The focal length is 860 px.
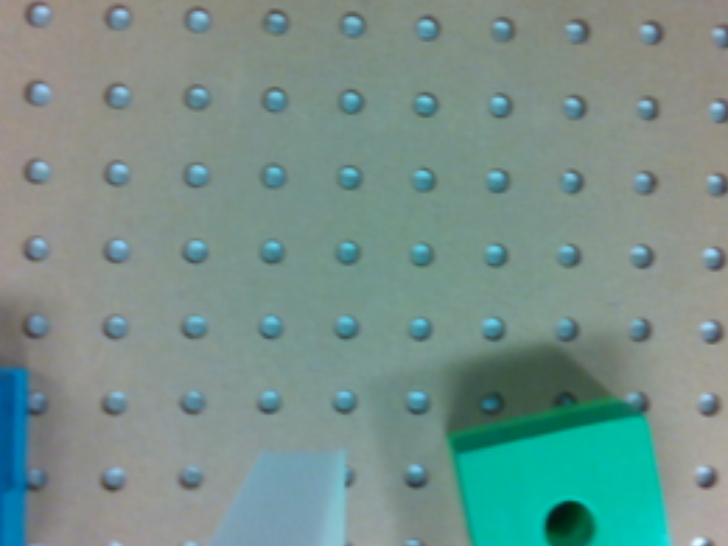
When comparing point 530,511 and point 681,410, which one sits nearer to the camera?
point 530,511

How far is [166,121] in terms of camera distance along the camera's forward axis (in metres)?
0.284

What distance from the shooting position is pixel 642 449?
265mm

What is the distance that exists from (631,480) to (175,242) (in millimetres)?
164

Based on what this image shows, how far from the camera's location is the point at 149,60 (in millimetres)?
283

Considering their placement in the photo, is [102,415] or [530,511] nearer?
[530,511]

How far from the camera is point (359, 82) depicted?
28.6 cm

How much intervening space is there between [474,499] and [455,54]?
14.5cm

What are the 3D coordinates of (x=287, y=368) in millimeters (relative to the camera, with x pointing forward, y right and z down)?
(290, -26, 32)

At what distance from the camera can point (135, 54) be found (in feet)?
0.928

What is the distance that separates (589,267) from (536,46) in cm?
7.7

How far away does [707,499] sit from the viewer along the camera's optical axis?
299 millimetres

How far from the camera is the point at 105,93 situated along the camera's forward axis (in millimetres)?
283

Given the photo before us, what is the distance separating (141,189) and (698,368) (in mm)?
199

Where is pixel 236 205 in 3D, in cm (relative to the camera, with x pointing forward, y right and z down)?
(28.7, -4.2, -2.2)

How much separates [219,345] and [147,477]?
0.050 metres

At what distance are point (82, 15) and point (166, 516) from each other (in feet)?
0.548

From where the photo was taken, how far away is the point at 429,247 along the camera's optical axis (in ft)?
0.952

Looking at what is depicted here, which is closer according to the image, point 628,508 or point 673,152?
point 628,508

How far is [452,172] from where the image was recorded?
0.289 meters

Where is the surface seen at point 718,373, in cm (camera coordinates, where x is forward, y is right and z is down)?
(29.6, 12.3, 3.5)
